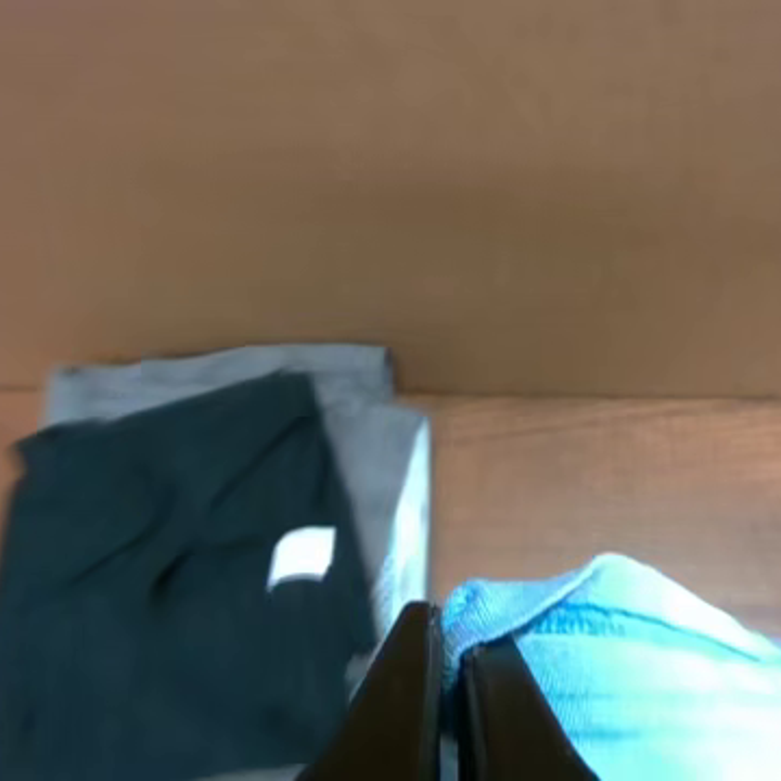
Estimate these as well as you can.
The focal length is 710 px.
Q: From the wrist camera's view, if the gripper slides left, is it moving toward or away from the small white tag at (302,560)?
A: toward
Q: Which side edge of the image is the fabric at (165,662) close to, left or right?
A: left
